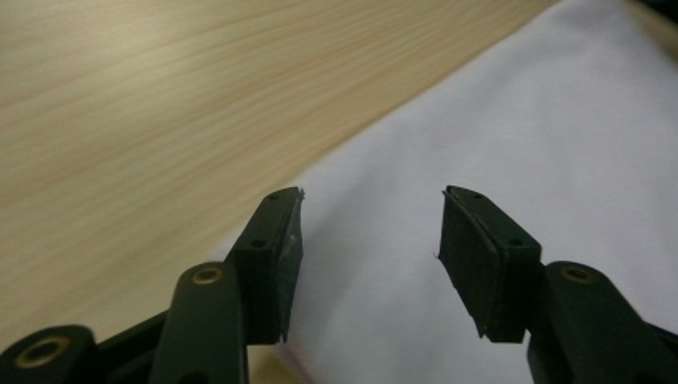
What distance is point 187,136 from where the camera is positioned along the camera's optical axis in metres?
0.162

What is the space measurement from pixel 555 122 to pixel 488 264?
0.203 meters

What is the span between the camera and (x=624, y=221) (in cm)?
19.8

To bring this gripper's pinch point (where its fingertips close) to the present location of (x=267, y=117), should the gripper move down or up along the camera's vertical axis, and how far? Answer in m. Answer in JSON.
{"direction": "up", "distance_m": 0.046}

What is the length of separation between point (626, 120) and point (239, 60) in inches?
10.72

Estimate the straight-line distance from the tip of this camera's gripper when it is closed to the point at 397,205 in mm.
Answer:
58

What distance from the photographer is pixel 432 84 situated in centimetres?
22.2

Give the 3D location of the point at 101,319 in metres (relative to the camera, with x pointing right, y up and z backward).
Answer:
(-0.081, -0.043, -0.118)

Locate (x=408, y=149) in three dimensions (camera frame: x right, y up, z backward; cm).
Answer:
(3.8, 2.3, -18.9)

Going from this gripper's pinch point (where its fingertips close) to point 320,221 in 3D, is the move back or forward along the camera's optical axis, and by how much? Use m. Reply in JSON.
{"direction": "forward", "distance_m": 0.042}

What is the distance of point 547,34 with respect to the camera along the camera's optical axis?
0.289 meters

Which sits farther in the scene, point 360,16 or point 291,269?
point 360,16

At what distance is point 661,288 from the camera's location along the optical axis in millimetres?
179

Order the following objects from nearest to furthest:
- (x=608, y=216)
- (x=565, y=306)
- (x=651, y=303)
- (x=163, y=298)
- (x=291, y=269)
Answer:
(x=565, y=306) < (x=291, y=269) < (x=163, y=298) < (x=651, y=303) < (x=608, y=216)

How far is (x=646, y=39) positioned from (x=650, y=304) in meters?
0.286

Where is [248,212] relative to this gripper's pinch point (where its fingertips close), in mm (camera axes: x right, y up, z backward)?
(-49, -1, -36)

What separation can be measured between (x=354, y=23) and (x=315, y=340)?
0.202 m

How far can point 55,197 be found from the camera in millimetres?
135

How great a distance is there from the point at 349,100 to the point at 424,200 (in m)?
0.072

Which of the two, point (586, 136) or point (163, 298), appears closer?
point (163, 298)

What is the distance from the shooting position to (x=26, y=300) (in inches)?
4.57

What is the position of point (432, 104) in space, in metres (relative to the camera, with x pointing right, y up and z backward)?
(0.057, 0.054, -0.212)

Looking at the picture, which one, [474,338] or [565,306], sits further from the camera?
[474,338]

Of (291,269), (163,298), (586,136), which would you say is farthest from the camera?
(586,136)

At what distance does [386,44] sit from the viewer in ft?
0.763

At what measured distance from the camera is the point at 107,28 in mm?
185

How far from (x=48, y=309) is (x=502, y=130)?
23.6cm
